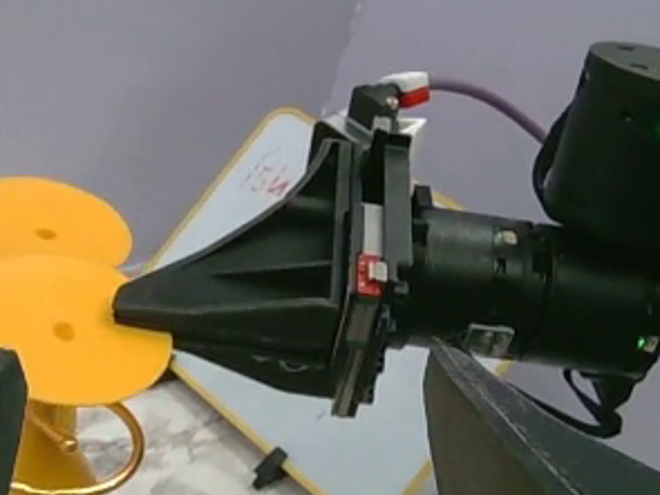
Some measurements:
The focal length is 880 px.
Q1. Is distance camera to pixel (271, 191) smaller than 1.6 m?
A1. yep

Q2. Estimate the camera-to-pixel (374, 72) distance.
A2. approximately 1.036 m

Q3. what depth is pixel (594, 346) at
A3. approximately 0.339 m

